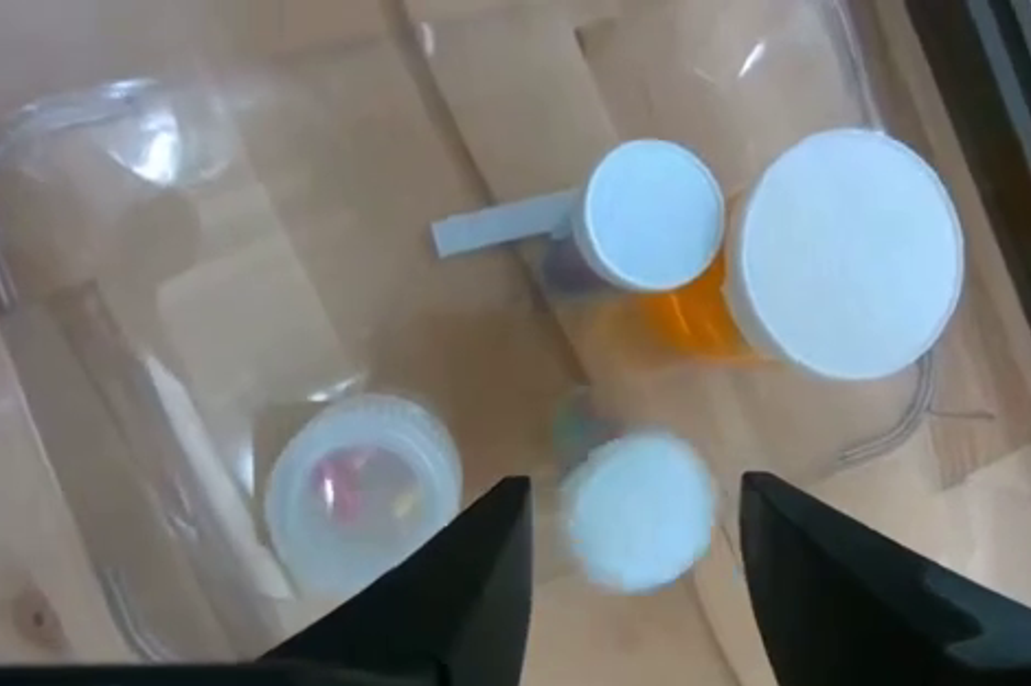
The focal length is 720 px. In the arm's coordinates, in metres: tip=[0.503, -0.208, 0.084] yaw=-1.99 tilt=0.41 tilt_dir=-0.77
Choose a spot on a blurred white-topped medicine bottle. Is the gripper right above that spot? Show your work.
Blurred white-topped medicine bottle: pixel (639, 511)
Spot straight below the gripper: (640, 504)
Gap right in the picture: about -0.001 m
Gap up in the picture: about -0.001 m
Picture right, in the arm's axes = (cos(yaw), sin(yaw)) = (cos(-1.99), sin(-1.99)) = (-0.407, -0.913)
Picture up, in the arm's axes = (-sin(yaw), cos(yaw)) = (0.913, -0.407)
Move = gap right * picture right + gap up * picture up = -0.001 * (-0.407, -0.913) + (-0.001) * (0.913, -0.407) = (-0.001, 0.001) m
Target = tip + move = (0.503, -0.208) + (-0.001, 0.001) = (0.502, -0.207) m
Distance to move = sqrt((-0.001)^2 + 0.001^2) = 0.001 m
Lined up (within 0.02 m)? 0.001 < 0.02, so yes
